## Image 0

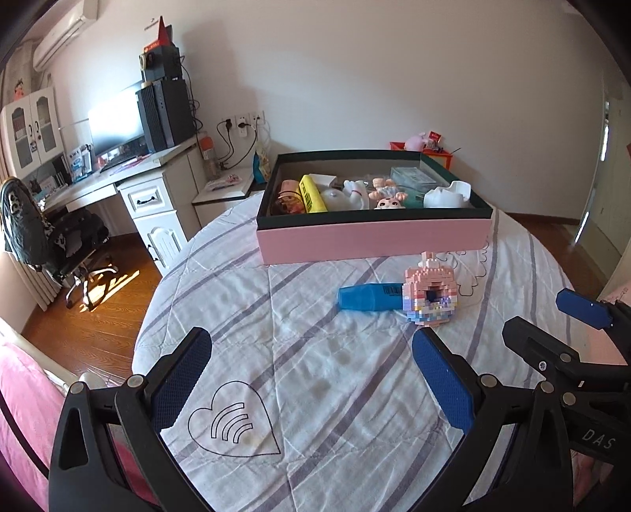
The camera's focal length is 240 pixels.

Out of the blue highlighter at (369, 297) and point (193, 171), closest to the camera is the blue highlighter at (369, 297).
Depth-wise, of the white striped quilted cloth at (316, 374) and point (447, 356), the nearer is point (447, 356).
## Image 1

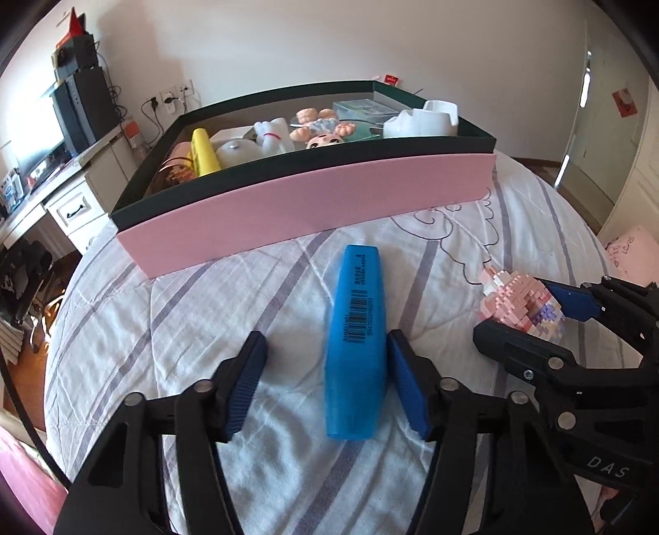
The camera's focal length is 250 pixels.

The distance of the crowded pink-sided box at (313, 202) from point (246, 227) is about 4 centimetres.
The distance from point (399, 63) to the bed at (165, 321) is 156 centimetres.
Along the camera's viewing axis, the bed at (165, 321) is 13 centimetres out.
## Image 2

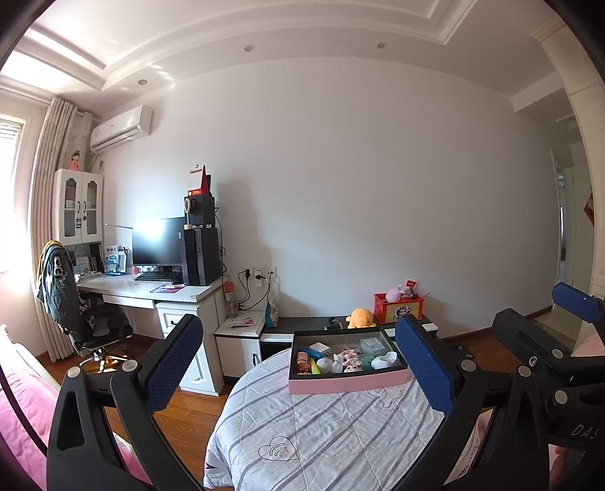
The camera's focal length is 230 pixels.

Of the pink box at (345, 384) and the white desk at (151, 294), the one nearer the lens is the pink box.
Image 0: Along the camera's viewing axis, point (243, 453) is 12 centimetres out.
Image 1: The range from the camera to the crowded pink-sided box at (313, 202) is 15 centimetres.
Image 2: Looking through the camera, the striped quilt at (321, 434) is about 33 centimetres away.
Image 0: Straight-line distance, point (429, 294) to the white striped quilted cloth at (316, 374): 12 centimetres.
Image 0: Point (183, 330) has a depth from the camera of 20 centimetres.
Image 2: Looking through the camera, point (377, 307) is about 158 centimetres away.
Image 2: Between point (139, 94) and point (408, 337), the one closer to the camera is point (408, 337).
